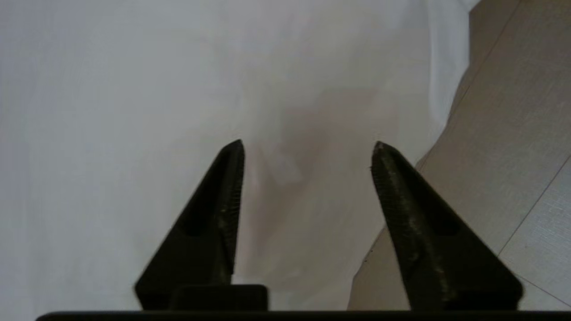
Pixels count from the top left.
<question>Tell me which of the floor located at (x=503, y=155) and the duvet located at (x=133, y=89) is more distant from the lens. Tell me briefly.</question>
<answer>The floor is the farther one.</answer>
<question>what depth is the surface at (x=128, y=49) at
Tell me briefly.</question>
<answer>The camera is 16.3 centimeters from the surface at (x=128, y=49).</answer>
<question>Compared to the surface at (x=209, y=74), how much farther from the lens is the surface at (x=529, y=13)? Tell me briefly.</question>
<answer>By about 38.0 centimeters.</answer>
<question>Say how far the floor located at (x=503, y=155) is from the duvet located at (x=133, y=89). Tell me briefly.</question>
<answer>roughly 63.7 centimeters</answer>
